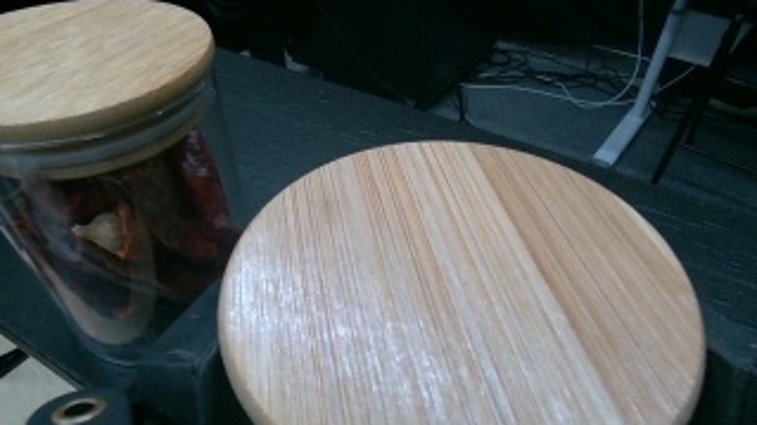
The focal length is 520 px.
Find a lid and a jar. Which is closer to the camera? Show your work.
Lid: pixel (461, 335), depth ~ 6.3 cm
Jar: pixel (60, 96), depth ~ 10.6 cm
Compare the depths: 6.3 < 10.6
Closer: lid
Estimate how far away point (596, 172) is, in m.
0.238
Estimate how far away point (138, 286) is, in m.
0.142
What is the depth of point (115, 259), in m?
0.133
